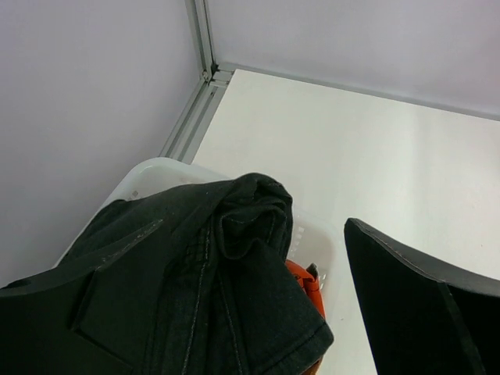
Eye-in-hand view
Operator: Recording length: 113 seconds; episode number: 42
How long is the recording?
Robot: 113 seconds
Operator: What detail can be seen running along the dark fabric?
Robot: Lines of stitching run along its seams.
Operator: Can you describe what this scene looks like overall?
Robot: Dark fabric is bunched up in a white container on a plain white surface, with a bit of orange showing beside it. Pale walls and a metal frame stand behind, and dark gripper fingers reach in from the lower edges.
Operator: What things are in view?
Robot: Dark fabric, something orange, a white container, a white surface, pale walls, a metal frame and gripper fingers.
Operator: Camera view: the white basket seen at (156,168) left or right of the gripper?
Robot: left
